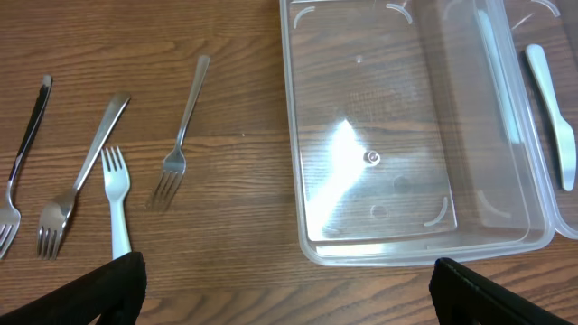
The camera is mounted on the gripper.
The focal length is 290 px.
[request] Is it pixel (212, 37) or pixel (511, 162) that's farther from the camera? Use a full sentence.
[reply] Between pixel (212, 37) and pixel (511, 162), the object deeper in the scene is pixel (212, 37).
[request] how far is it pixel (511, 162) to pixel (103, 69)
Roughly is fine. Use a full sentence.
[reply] A straight line from pixel (511, 162) to pixel (103, 69) would be 17 inches long.
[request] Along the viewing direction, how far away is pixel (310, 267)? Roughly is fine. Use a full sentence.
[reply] Pixel (310, 267) lies at roughly 11 inches from the camera.
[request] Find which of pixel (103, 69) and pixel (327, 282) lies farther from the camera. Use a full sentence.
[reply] Of pixel (103, 69) and pixel (327, 282), the one sitting further away is pixel (103, 69).
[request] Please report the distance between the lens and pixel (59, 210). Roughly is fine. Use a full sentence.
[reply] Pixel (59, 210) appears at a camera distance of 11 inches.
